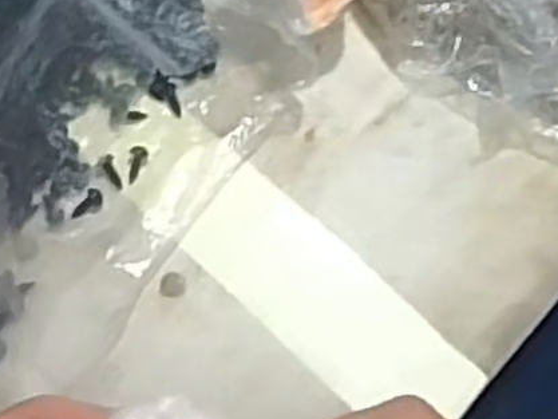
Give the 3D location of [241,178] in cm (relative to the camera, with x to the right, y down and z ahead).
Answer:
(-1.5, -1.2, 39.4)

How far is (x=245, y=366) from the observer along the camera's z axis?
0.371 metres

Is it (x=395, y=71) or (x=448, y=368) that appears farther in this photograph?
(x=395, y=71)

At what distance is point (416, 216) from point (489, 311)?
1.75 inches

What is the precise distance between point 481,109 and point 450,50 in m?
0.027

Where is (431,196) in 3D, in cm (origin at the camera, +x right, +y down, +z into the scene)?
(6.0, -0.6, 39.6)

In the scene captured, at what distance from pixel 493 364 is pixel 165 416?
15.3cm

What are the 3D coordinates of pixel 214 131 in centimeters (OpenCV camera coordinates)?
(-2.6, -3.2, 40.1)

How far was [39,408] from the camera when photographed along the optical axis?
0.283 metres

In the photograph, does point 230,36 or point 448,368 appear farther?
point 230,36

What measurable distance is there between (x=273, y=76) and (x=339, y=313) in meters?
0.103

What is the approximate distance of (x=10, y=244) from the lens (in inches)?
15.01

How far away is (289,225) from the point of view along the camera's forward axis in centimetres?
38.8

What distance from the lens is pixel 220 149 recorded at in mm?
398

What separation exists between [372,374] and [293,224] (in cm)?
6.3

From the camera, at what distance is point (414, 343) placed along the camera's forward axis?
376 mm

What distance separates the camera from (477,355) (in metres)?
0.376

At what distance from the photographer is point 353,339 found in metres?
0.378

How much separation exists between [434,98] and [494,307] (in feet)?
0.288

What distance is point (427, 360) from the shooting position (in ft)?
1.228
